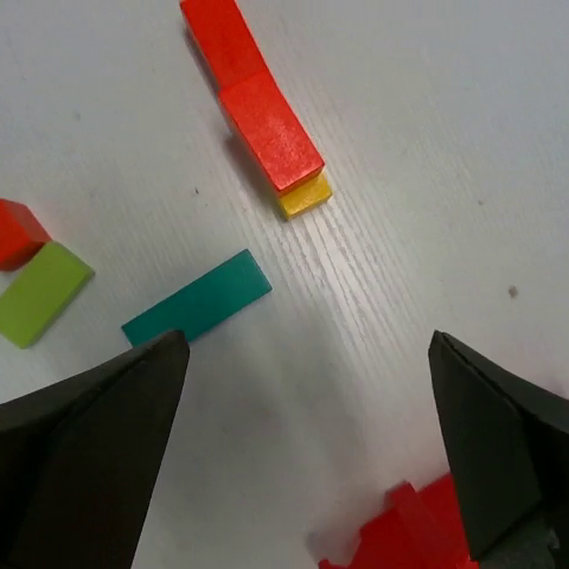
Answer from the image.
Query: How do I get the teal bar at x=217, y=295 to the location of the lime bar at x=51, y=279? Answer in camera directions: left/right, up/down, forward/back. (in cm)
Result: left 7.9 centimeters, up 0.8 centimeters, back 1.2 centimeters
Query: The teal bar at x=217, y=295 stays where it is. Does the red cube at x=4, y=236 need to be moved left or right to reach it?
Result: right
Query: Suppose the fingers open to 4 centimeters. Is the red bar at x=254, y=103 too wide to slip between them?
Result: no
